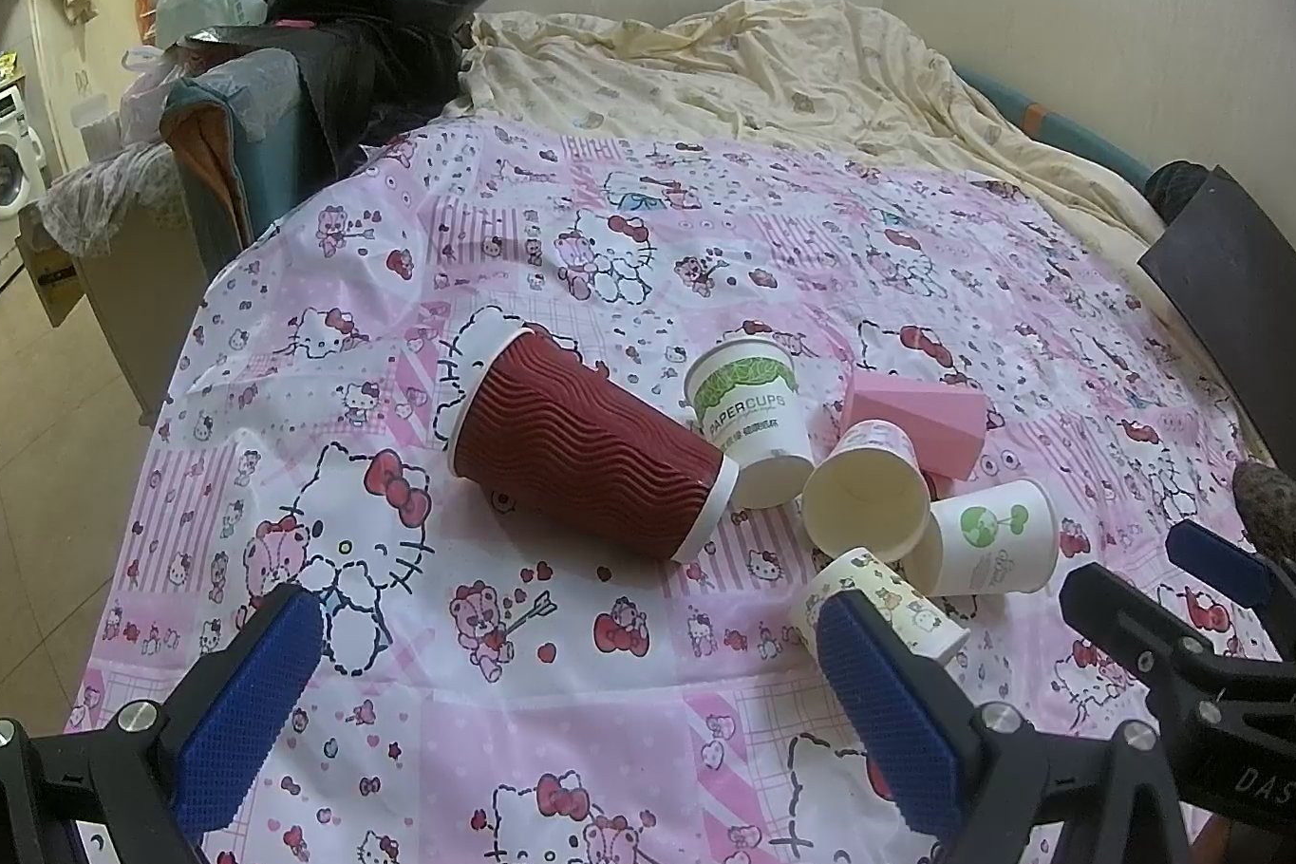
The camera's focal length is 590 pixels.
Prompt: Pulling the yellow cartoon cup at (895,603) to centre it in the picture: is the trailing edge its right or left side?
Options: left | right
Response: right

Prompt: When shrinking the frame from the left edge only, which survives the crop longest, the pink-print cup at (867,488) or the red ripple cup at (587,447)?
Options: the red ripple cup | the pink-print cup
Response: the pink-print cup

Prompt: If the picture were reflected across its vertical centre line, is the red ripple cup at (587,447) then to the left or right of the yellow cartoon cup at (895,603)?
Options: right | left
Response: right

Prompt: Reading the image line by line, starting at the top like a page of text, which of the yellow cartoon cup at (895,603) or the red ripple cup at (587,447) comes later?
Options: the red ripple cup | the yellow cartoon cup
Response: the yellow cartoon cup

